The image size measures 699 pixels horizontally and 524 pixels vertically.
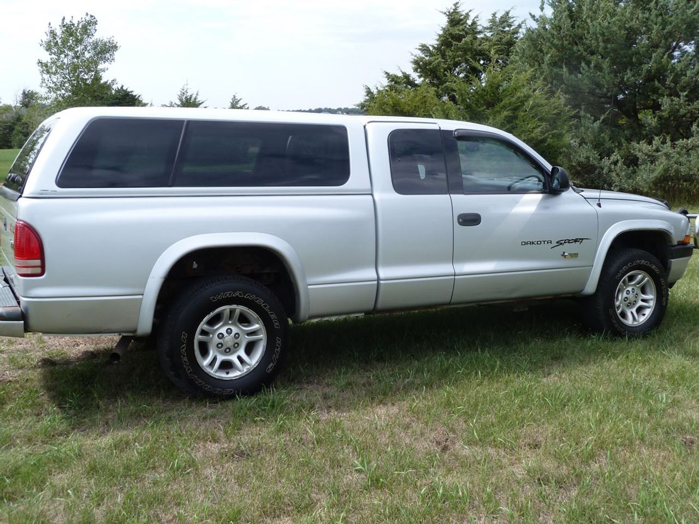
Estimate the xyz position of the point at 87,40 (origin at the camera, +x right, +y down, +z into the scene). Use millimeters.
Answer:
(-11099, -9410, 29891)

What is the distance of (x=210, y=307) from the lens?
437cm

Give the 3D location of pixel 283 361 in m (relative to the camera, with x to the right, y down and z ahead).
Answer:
(-0.44, 0.66, 4.66)

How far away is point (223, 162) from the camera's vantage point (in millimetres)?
4488

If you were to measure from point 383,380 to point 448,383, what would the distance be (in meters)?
0.45

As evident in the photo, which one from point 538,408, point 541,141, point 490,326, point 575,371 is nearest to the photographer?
point 538,408

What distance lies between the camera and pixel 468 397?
447 cm

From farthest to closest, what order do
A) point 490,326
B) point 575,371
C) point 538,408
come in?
point 490,326 → point 575,371 → point 538,408

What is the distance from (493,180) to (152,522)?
3.50 metres

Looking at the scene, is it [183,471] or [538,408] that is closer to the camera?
[183,471]

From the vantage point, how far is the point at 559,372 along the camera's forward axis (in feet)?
16.6

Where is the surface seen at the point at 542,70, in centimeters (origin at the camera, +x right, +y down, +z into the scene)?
(539, -535, 1967)

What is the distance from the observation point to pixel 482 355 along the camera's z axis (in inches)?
209

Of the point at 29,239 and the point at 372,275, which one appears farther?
the point at 372,275

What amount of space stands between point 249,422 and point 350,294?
1135 millimetres

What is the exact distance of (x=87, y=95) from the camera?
2948 cm

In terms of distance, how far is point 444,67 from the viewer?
27438 millimetres

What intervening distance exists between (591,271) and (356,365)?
6.81 feet

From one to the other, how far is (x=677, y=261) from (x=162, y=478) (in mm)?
4820

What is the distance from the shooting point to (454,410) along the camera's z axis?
431 cm

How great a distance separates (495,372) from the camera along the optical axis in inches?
195

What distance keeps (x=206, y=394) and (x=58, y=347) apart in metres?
2.08

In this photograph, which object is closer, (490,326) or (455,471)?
(455,471)
